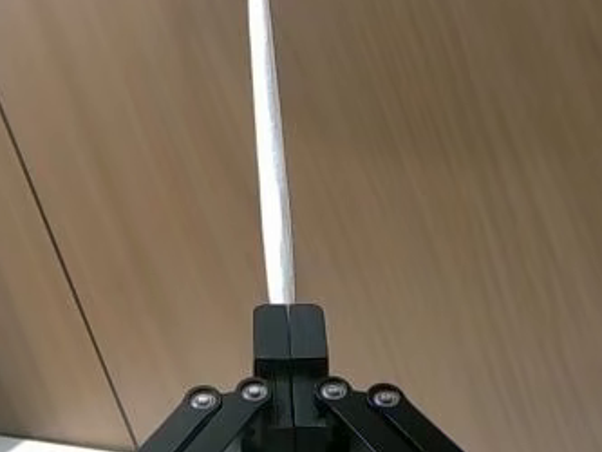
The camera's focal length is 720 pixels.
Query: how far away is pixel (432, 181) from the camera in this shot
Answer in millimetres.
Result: Its depth is about 346 millimetres.
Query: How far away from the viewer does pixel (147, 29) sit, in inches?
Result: Close to 16.0 inches.
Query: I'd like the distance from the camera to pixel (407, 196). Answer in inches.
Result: Depth: 14.0 inches.
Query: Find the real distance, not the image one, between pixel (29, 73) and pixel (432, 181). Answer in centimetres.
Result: It's about 30.2 centimetres.
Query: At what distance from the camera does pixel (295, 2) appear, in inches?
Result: It's roughly 13.5 inches from the lens.
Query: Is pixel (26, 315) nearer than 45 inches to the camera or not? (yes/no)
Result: yes
